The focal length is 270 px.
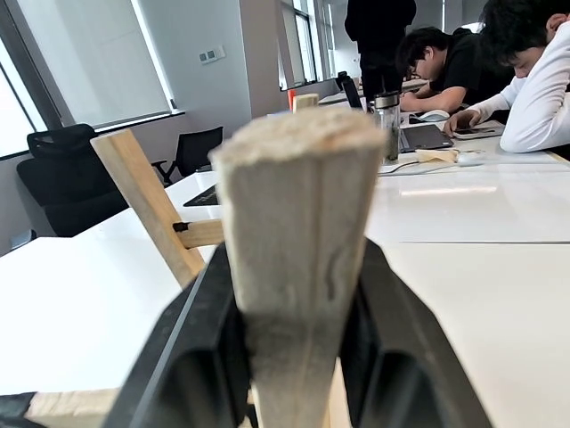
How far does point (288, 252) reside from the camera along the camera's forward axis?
0.184 ft

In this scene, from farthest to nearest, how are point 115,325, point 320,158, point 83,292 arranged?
point 83,292, point 115,325, point 320,158

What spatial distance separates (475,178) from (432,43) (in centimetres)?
109.1

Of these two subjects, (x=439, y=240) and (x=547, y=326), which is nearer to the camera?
(x=547, y=326)

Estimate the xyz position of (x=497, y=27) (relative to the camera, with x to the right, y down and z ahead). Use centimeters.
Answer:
(51.0, -49.0, 65.6)

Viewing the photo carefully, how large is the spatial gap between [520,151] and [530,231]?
37.4 centimetres

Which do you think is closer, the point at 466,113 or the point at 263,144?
the point at 263,144

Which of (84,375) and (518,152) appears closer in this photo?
(84,375)

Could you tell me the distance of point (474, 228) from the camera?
412 millimetres

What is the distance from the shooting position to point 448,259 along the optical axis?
0.360 meters

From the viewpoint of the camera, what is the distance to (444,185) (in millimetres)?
569

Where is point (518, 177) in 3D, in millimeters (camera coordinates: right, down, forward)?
(451, -95, 535)

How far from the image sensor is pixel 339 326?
0.205 feet

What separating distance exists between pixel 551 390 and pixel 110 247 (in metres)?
0.741

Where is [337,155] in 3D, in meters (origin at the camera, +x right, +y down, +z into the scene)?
(0.008, -0.012, 0.048)

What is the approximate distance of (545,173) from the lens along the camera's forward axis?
20.89 inches

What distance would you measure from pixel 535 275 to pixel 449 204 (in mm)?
209

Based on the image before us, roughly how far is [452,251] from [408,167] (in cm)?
39.7

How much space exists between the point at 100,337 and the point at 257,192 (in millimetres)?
416

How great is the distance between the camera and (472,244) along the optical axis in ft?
1.245

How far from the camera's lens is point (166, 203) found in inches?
9.49

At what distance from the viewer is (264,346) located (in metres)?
0.065

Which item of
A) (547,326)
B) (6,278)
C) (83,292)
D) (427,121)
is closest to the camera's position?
(547,326)
